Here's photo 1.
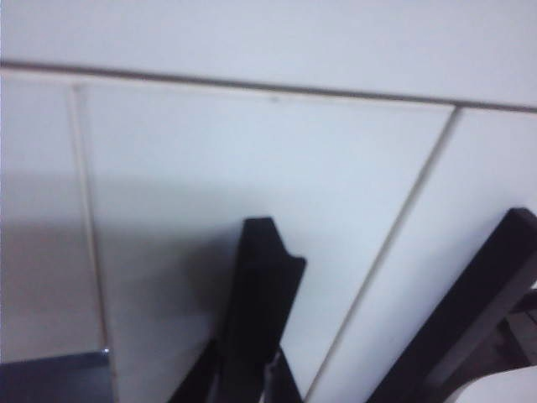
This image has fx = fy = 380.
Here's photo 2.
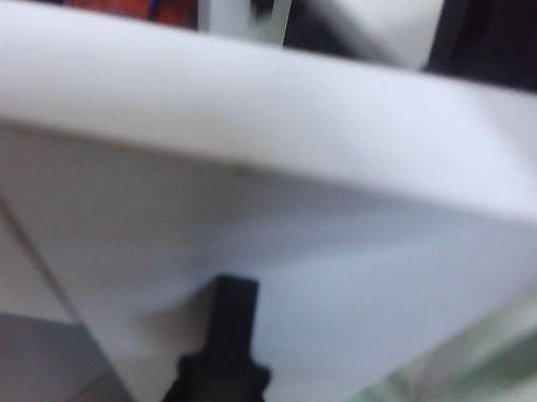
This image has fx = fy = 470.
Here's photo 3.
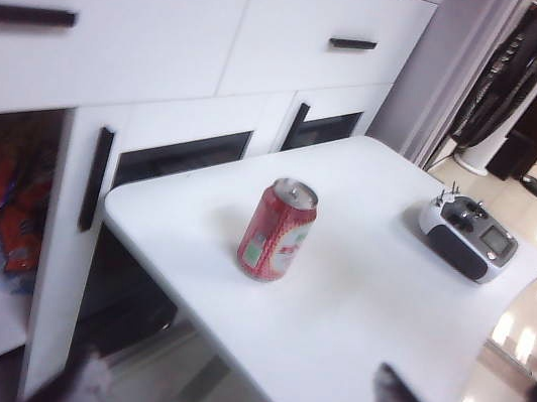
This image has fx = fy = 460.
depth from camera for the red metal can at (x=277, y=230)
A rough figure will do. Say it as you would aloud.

Forty-nine centimetres.

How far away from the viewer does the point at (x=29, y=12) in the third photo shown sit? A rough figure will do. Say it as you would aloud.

Thirty-seven centimetres.

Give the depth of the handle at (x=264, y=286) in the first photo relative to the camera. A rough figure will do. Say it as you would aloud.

Seven centimetres.

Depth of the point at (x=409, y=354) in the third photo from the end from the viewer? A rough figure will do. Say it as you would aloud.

Fourteen centimetres.

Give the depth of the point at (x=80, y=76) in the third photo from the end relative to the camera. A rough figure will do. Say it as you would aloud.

Six centimetres.

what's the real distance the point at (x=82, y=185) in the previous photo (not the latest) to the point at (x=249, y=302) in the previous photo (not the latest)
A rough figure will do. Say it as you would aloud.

Three centimetres.

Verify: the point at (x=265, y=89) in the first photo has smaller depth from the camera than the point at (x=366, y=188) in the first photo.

Yes.

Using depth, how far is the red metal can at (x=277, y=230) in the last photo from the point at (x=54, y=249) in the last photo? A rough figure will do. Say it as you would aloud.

Twenty-nine centimetres.

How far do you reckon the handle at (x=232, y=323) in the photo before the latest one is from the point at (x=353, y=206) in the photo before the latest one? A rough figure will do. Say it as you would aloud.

Three centimetres.

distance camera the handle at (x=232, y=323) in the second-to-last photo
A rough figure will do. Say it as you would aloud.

Seven centimetres.

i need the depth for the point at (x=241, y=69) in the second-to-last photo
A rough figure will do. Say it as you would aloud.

Six centimetres.

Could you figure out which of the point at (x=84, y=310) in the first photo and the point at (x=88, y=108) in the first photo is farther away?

The point at (x=84, y=310) in the first photo.

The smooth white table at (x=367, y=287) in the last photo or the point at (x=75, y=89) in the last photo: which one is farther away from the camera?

The smooth white table at (x=367, y=287) in the last photo.

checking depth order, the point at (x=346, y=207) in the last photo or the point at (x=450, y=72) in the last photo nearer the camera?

The point at (x=346, y=207) in the last photo.

